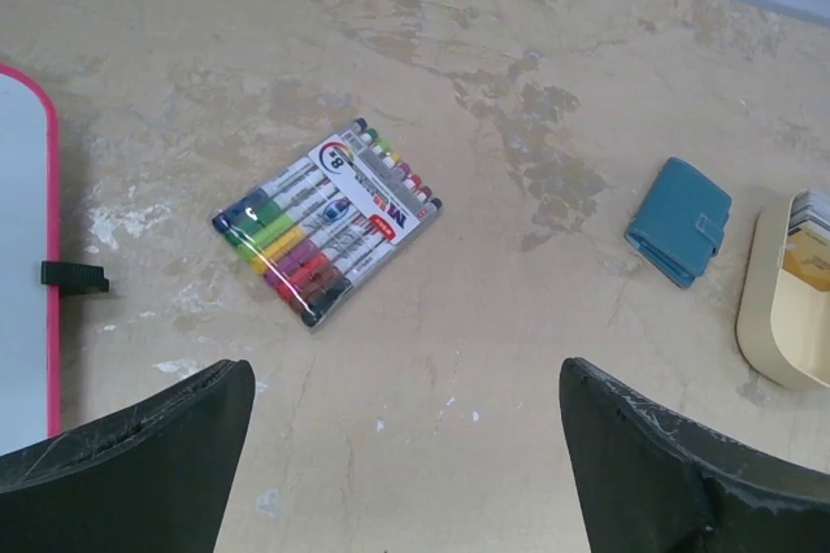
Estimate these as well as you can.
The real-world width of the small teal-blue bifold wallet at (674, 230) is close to 80 millimeters.
